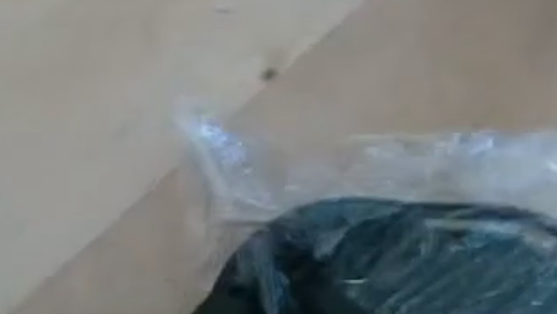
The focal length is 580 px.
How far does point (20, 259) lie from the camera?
10.1cm

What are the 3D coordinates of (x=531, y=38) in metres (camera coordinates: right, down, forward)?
(0.070, -0.033, 0.173)

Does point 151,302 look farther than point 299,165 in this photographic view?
No

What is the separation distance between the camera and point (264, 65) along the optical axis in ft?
0.45

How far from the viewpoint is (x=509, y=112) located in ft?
0.52

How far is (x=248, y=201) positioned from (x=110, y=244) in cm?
3.0

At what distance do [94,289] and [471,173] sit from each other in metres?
0.09

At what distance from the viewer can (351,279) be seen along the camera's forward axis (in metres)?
0.12

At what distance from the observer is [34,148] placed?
110 millimetres

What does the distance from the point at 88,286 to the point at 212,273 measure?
0.02 meters

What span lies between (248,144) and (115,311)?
0.150ft

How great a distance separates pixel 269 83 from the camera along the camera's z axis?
0.14 m

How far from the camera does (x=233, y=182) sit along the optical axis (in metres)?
0.12

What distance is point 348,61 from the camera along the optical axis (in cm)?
14.7

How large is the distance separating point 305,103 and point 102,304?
6.5 centimetres

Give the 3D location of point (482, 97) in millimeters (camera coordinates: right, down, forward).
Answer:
(52, -15, 157)

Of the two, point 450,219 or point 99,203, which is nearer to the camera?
point 99,203

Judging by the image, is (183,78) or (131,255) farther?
(183,78)

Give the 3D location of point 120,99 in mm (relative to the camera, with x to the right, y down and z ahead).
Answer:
(-33, -12, 121)

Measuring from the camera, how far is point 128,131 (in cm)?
11.8

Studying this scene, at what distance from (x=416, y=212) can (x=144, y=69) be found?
6.8 cm
